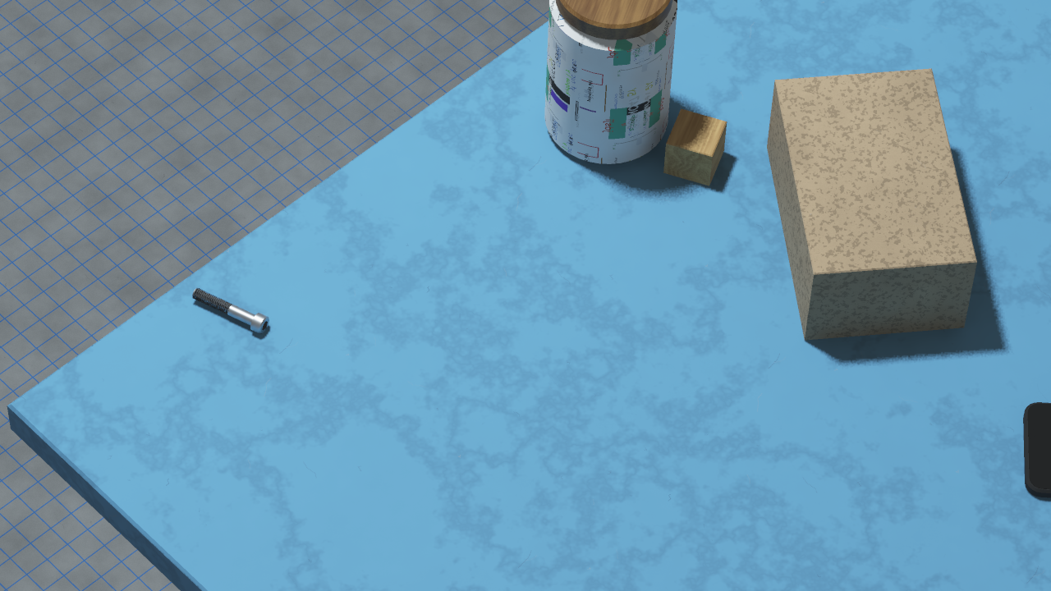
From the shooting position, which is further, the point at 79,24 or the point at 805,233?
the point at 79,24

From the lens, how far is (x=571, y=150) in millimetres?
2474

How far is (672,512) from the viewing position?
2.314 m

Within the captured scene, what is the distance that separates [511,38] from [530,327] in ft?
4.549

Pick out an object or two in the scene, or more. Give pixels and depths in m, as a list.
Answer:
- bolt (232, 310): 2.389 m
- cube (695, 147): 2.450 m

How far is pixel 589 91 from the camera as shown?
2417mm

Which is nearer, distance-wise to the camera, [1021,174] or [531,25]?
[1021,174]

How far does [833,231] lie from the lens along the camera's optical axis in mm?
2360

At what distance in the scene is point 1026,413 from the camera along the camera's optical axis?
235.6 cm

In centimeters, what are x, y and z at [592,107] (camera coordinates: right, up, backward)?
(4.4, 12.4, -242.9)

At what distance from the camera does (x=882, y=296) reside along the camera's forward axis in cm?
236.7

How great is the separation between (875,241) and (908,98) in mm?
123

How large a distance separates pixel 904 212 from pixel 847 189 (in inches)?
1.58

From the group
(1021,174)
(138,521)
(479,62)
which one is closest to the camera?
(138,521)

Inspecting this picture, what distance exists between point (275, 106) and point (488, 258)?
4.246ft

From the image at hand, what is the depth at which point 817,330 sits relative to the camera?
238.8 centimetres

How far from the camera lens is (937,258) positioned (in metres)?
2.348

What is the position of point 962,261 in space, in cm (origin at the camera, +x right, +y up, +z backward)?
(27.9, 2.2, -234.7)
